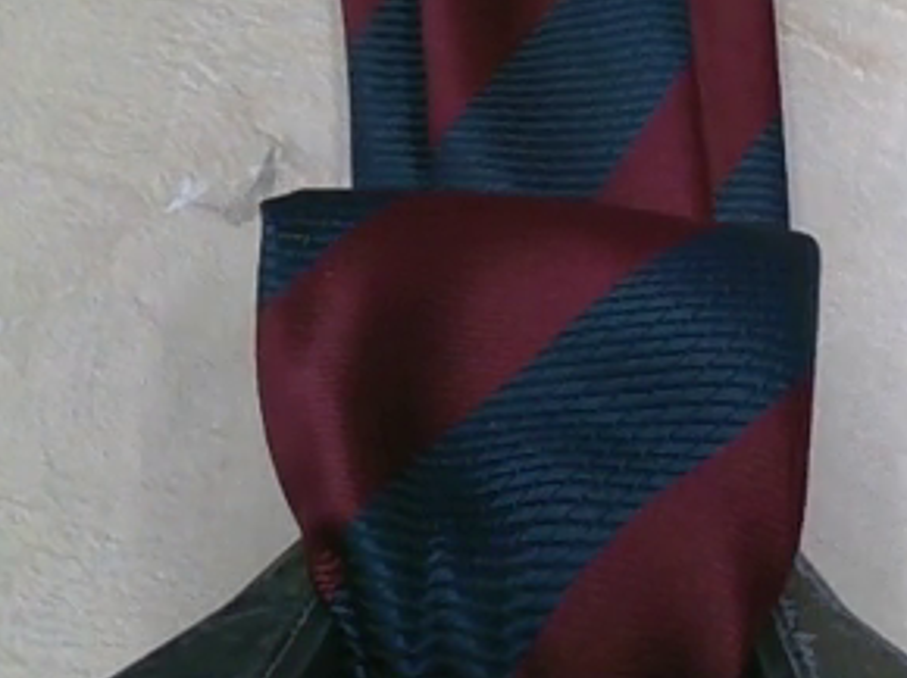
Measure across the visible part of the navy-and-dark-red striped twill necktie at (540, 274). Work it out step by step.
Real size ≈ 4.9 cm
Endpoints: (261, 274), (814, 274)
Size in pixels = 814 − 261 = 553 px
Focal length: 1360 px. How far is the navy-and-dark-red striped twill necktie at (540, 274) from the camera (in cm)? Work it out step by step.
Depth = focal length × real size / size in pixels = 1360 × 4.9 / 553 = 12.1 cm
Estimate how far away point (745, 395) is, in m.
0.113
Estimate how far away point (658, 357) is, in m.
0.115
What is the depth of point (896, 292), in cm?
17.9
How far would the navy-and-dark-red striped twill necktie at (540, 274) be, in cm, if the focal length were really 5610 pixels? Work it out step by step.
Depth = focal length × real size / size in pixels = 5610 × 4.9 / 553 = 49.7 cm
